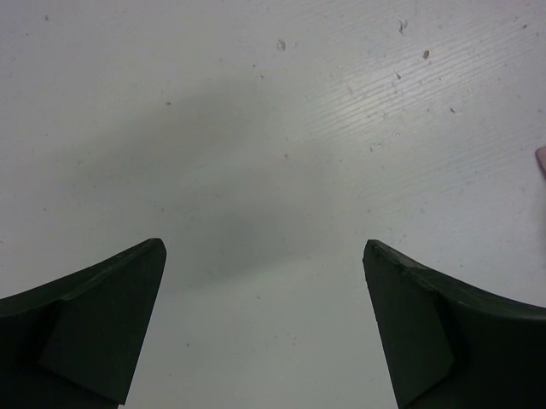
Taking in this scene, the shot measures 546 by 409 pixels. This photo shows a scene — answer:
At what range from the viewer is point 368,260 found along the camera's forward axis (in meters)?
0.141

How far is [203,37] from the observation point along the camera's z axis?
24.9 cm

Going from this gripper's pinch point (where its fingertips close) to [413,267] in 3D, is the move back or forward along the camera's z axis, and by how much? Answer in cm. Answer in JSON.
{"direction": "back", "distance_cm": 4.5}

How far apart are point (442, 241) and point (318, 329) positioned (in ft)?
0.446

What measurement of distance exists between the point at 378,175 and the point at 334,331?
15.0 centimetres

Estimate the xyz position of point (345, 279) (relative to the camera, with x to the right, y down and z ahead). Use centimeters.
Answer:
(6.3, 6.2, 29.6)

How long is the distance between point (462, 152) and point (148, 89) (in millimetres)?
254

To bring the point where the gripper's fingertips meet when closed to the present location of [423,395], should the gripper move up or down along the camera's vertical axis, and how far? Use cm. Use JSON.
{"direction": "down", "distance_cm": 3.5}

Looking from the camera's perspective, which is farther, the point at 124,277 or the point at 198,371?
the point at 198,371

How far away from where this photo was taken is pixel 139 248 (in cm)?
13.1

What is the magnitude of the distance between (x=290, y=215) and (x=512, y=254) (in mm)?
194

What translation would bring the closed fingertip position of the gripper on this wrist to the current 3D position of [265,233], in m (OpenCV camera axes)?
(-0.002, 0.005, 0.139)

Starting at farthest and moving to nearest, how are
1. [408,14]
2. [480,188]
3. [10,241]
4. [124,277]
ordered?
1. [10,241]
2. [480,188]
3. [408,14]
4. [124,277]

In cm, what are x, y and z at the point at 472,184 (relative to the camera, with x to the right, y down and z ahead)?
(16.0, -2.0, 26.9)

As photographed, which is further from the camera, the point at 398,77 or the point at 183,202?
the point at 183,202

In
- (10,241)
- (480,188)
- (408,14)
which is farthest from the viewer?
(10,241)

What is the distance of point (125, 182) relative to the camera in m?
0.282

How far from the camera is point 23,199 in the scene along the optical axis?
0.952 feet

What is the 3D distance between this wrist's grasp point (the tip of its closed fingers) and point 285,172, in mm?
133

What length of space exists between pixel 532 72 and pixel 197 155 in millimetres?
263

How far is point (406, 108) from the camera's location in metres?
0.256

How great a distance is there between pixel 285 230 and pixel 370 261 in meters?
0.152

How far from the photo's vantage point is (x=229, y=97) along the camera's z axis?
0.854 feet

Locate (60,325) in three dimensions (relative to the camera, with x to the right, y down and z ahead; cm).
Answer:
(-5.2, 2.8, 8.0)

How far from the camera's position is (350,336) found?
312 millimetres

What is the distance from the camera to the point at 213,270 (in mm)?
300

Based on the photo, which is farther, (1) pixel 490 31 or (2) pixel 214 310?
(2) pixel 214 310
